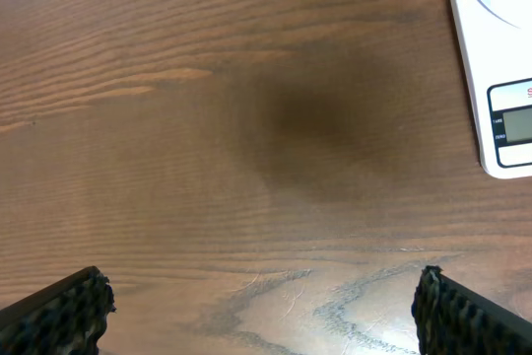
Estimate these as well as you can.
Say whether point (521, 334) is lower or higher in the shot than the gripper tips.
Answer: Point (521, 334) is lower in the shot.
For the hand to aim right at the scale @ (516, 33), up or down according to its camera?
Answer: It's up.
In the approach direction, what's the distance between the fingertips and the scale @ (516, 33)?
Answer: Looks like 6.2in.
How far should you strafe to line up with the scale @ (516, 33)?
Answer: Approximately 6.5in right.
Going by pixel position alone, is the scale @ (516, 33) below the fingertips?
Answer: No.
